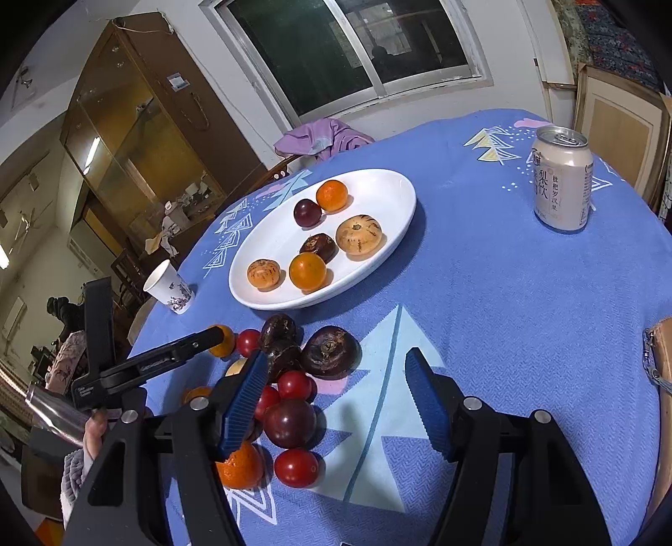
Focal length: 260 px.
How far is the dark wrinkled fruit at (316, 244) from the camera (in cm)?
30.7
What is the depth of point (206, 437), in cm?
6.3
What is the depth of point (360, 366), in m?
0.199
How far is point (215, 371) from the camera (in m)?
0.271
